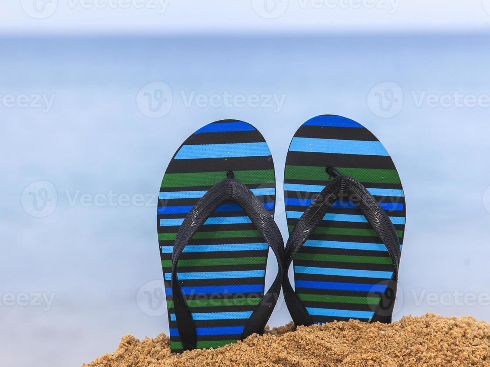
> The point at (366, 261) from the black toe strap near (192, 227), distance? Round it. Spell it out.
Sixteen centimetres
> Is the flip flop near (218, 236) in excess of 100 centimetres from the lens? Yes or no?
No
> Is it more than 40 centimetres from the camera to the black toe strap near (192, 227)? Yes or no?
Yes
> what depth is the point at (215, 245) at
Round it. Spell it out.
Sixty-one centimetres
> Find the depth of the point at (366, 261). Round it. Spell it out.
Sixty-one centimetres
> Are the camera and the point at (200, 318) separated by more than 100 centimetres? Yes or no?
No
